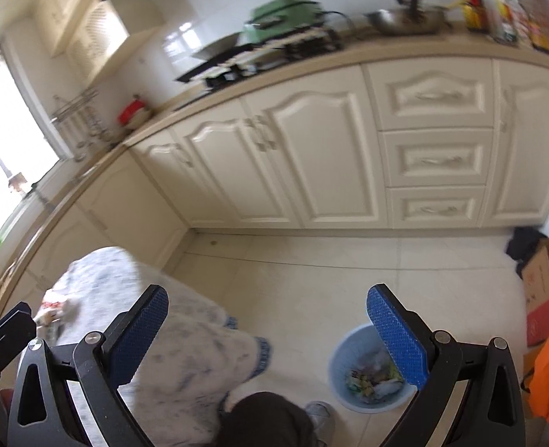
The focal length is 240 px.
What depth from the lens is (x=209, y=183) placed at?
3.597 feet

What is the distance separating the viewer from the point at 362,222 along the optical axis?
95.3 cm

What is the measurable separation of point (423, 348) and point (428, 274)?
932 mm

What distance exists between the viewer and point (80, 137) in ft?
3.920

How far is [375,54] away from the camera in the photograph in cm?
46.1

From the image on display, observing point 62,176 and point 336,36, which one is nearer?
point 336,36

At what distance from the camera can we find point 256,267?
1166 mm

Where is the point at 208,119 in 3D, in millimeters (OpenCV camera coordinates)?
(-243, -382, 805)

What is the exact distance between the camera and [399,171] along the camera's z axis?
0.715 m

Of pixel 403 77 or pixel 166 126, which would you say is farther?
pixel 166 126

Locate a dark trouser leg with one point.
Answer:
[267, 428]

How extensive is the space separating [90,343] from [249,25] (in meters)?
0.856

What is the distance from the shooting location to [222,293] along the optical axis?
1129 millimetres

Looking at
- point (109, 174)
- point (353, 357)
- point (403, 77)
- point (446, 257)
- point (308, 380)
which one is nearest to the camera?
point (403, 77)

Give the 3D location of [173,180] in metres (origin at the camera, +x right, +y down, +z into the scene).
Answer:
(-0.530, -0.222, 1.171)

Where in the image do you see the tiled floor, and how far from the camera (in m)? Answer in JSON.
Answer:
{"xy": [310, 272], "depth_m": 1.030}

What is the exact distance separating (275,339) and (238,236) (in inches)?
26.11

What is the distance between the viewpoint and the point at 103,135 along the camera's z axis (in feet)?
4.406

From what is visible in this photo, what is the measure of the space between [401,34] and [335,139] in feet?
1.444
